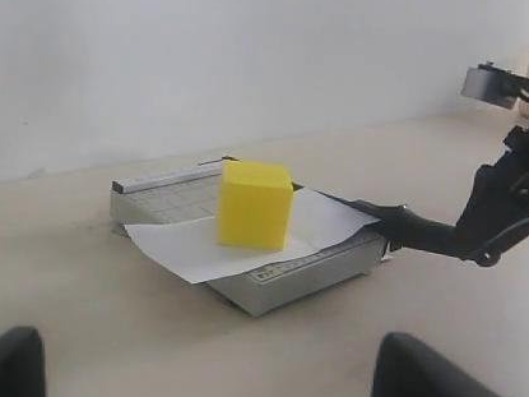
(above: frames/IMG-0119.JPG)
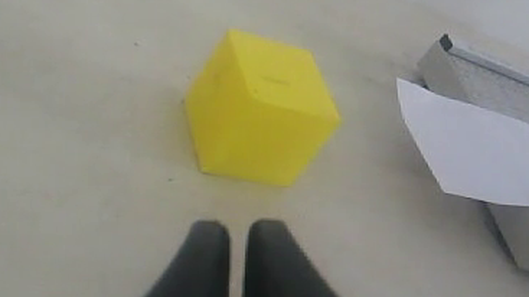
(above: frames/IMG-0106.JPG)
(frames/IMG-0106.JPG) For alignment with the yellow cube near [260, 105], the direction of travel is right.
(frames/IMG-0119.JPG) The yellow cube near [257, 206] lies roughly 42.0 cm from the fingertips.
